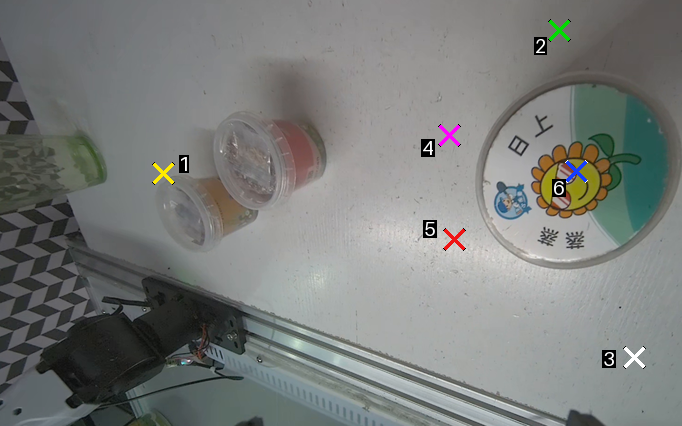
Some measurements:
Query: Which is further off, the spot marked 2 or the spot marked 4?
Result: The spot marked 4.
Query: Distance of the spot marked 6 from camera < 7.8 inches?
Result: Yes.
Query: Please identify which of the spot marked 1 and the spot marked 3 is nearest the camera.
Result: The spot marked 3.
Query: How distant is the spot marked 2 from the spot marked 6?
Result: 4.2 inches.
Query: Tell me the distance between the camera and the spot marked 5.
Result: 9.9 inches.
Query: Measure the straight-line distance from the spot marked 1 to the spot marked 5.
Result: 14.1 inches.
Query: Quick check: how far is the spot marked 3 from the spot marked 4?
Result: 8.4 inches.
